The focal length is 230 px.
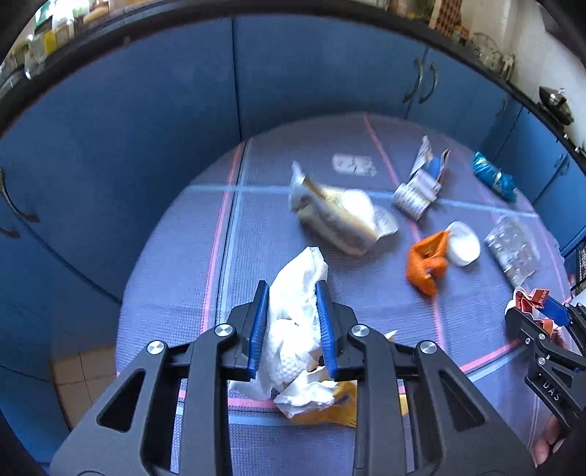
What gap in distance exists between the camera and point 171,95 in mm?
192

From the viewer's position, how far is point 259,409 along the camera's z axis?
0.101 m

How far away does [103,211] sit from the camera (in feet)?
0.784

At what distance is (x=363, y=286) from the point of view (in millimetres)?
150

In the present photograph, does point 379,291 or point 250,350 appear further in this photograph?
point 379,291

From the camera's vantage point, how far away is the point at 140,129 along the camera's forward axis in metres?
0.199

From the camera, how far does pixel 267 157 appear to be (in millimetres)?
220

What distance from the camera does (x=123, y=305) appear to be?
129 mm

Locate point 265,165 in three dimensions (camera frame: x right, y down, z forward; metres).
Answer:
(-0.026, -0.068, 0.213)

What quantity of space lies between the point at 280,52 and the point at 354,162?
168 millimetres

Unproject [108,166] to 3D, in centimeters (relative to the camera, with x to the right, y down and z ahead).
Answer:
(-23.0, -8.7, 20.4)

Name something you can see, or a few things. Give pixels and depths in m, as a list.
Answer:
- crumpled tissue (296,329): 0.101 m

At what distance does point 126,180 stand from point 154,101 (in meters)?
0.113

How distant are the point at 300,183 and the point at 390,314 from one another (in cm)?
10.7

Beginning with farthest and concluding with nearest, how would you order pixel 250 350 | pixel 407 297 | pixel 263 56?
1. pixel 263 56
2. pixel 407 297
3. pixel 250 350

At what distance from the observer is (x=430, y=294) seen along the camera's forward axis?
0.479 ft

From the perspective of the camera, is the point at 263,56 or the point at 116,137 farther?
the point at 263,56

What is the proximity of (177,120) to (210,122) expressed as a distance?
43 millimetres
